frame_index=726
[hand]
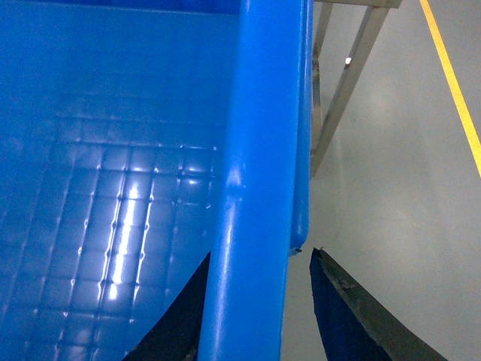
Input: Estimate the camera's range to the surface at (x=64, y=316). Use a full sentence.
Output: By my estimate, the surface at (x=64, y=316) is 0.208 meters from the camera.
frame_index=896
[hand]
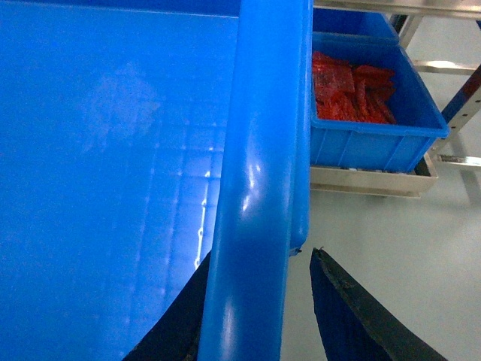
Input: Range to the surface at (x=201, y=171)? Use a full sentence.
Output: The distance from the camera to the surface at (x=201, y=171) is 0.231 meters.
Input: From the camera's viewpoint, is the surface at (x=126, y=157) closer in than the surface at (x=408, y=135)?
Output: yep
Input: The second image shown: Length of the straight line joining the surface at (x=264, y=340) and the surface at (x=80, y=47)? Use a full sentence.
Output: A string stretched from the surface at (x=264, y=340) to the surface at (x=80, y=47) would measure 0.295 meters.
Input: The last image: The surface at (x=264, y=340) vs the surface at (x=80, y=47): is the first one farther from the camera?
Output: nope
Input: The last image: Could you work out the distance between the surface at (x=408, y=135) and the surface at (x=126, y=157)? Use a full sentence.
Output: The direct distance between the surface at (x=408, y=135) and the surface at (x=126, y=157) works out to 0.758 meters.
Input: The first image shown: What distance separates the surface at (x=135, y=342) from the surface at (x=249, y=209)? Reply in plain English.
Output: Straight-line distance, the surface at (x=135, y=342) to the surface at (x=249, y=209): 0.144 meters.
